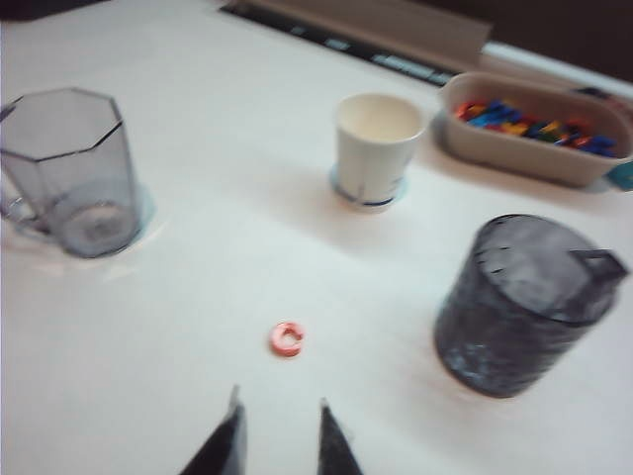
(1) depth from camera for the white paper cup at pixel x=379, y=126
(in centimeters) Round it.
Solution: 39 centimeters
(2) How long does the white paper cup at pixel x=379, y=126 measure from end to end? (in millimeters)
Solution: 99 millimeters
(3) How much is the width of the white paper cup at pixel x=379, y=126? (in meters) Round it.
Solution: 0.06 meters
